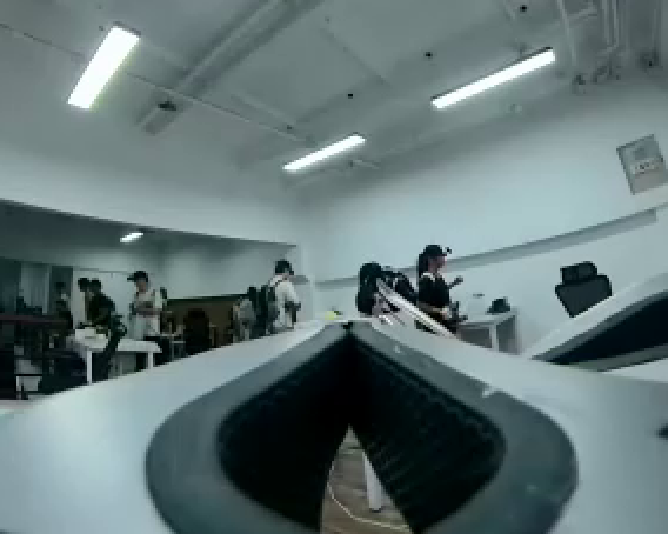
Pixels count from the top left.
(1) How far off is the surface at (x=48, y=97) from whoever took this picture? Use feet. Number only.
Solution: 9.8
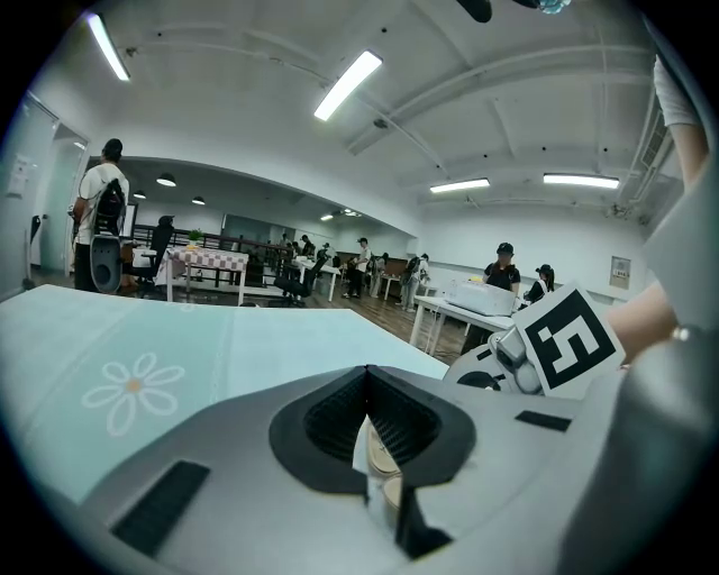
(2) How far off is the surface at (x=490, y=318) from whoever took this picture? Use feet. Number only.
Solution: 3.7
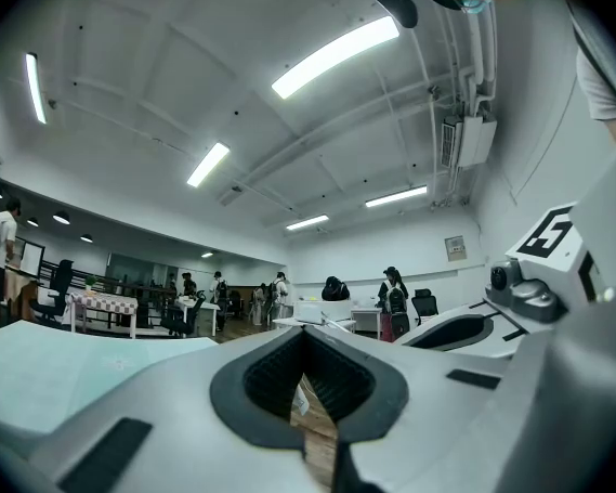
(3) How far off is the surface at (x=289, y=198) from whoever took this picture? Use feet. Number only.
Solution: 13.1
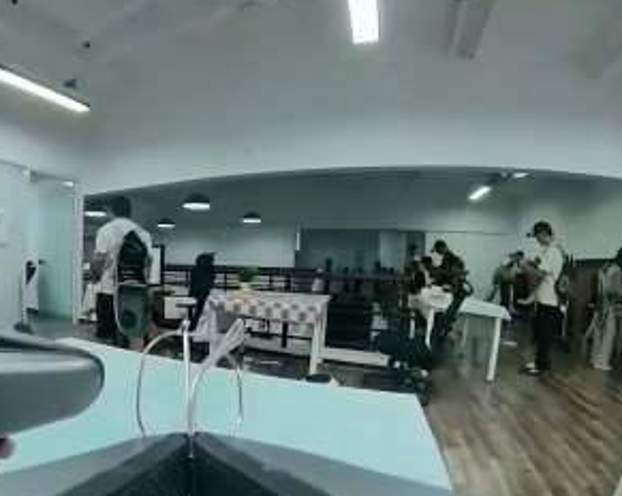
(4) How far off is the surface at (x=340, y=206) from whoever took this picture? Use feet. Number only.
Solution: 18.8
